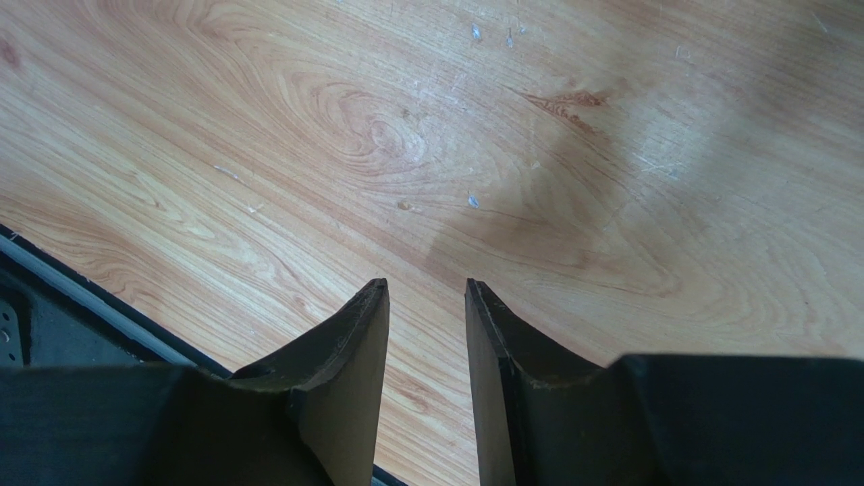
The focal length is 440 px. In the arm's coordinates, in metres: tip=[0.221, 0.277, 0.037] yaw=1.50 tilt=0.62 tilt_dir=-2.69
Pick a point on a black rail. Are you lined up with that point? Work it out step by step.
Black rail: at (91, 293)
Going straight down, the gripper lands at: (445, 265)
Gap right in the image ≈ -0.234 m
Gap up in the image ≈ -0.055 m
Image right, in the arm's axes = (cos(yaw), sin(yaw)) = (cos(1.50), sin(1.50)) = (0.071, 0.997)
Image up, in the arm's axes = (-sin(yaw), cos(yaw)) = (-0.997, 0.071)
Move = gap right × image right + gap up × image up = -0.234 × (0.071, 0.997) + (-0.055) × (-0.997, 0.071) = (0.038, -0.237) m
Goal = tip + move = (0.221, 0.277) + (0.038, -0.237) = (0.259, 0.040) m
Distance to move = √(0.038² + (-0.237)²) = 0.240 m
Lined up (within 0.02 m)? 0.240 ≥ 0.02, so no
